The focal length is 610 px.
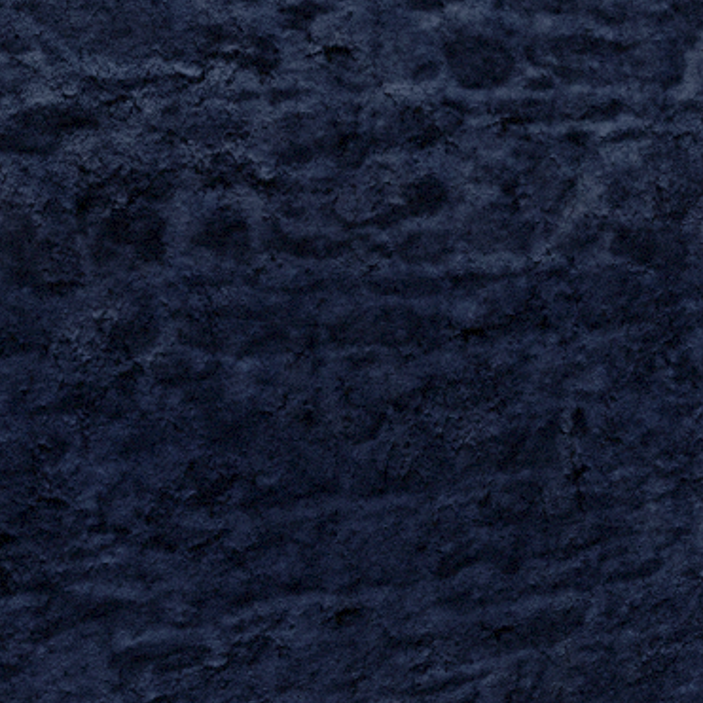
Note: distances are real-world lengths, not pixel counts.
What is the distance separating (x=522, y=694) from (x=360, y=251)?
5.93ft

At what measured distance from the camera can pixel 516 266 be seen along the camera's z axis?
2.06m

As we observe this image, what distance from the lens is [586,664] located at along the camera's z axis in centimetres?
238

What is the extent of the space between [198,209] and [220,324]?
1.18 feet

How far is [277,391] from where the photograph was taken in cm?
203

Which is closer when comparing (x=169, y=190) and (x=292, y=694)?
(x=169, y=190)

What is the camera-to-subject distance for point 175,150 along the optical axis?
1858 millimetres

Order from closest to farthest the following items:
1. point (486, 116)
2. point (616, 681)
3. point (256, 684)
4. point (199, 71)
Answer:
point (199, 71)
point (486, 116)
point (256, 684)
point (616, 681)

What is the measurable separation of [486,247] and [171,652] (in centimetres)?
168

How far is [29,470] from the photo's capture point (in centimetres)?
198

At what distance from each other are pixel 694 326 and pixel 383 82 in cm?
148

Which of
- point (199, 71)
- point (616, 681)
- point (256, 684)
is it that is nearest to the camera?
point (199, 71)

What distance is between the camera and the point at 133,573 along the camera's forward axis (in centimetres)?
207

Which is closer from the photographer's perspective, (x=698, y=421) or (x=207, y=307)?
(x=207, y=307)

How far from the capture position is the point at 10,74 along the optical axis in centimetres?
177

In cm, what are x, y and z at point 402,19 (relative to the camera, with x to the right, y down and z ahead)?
(17, -106, 186)

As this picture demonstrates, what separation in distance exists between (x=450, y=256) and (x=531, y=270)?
0.31m

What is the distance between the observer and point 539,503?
7.32 ft

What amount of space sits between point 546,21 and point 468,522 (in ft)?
5.82

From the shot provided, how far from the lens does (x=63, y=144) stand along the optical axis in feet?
5.97

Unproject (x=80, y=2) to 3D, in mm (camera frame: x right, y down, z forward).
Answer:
(-737, -975, 1755)

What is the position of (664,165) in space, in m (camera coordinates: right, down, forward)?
(1.16, -0.69, 2.06)
